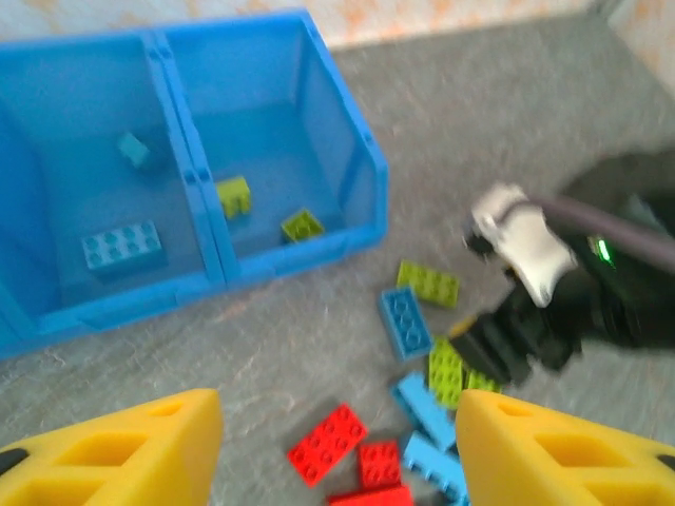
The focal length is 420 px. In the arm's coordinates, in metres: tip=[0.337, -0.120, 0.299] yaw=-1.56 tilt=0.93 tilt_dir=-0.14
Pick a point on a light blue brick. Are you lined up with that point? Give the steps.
Light blue brick: pixel (123, 246)
Going straight down, the gripper lands at: (275, 445)
Error right in the picture ≈ -0.148 m
Error up in the picture ≈ 0.165 m
Picture right, in the arm's axes = (cos(yaw), sin(yaw)) = (cos(-1.56), sin(-1.56)) = (0.011, -1.000)
Picture up, in the arm's axes = (-sin(yaw), cos(yaw)) = (1.000, 0.011)
Move = error right * picture right + error up * picture up = -0.148 * (0.011, -1.000) + 0.165 * (1.000, 0.011) = (0.163, 0.150) m
Target = tip + move = (0.337, -0.120) + (0.163, 0.150) = (0.500, 0.030) m
Distance to move = sqrt(0.163^2 + 0.150^2) = 0.222 m
Lined up (within 0.02 m)? 0.222 >= 0.02, so no
